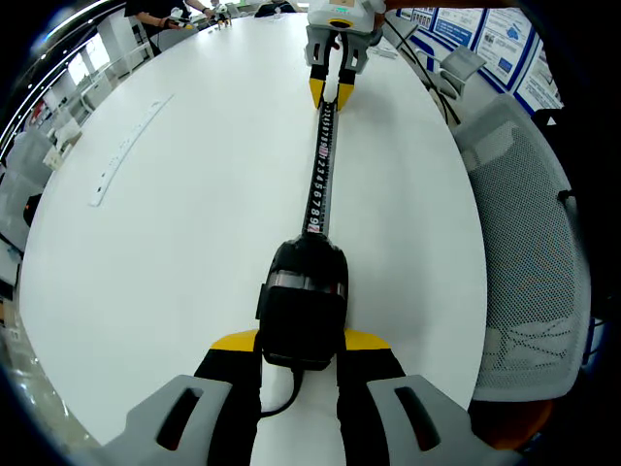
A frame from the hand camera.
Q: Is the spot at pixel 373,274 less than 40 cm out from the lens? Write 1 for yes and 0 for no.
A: 1
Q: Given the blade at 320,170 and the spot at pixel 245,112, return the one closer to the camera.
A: blade at 320,170
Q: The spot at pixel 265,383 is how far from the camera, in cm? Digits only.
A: 14.3
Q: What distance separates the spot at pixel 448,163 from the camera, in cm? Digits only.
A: 24.4
